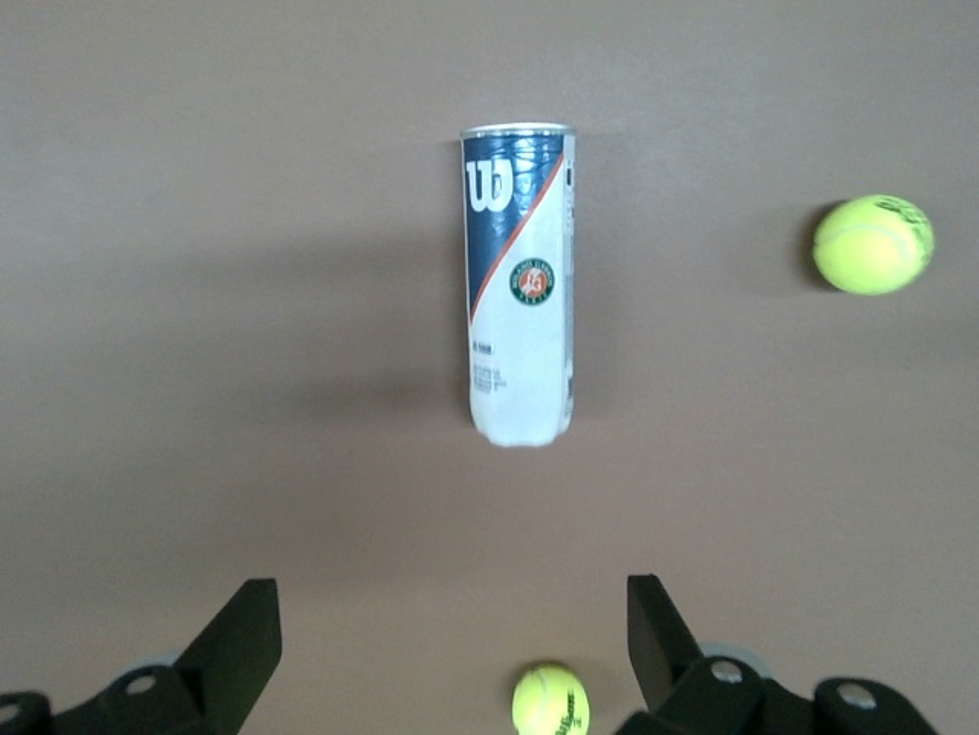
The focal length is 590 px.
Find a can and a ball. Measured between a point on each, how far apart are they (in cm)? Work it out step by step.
Can: at (517, 164), depth ≈ 35.8 cm
Ball: at (875, 241), depth ≈ 37.8 cm
Offset in the image plane ≈ 23.6 cm
Depth offset = 37.8 - 35.8 = 2.0 cm
Distance = sqrt(offset in the image plane^2 + depth offset^2) = sqrt(23.6^2 + 2.0^2) = 23.7 cm
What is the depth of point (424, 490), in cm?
49.6
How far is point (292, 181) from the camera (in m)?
0.425
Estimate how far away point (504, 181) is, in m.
0.361
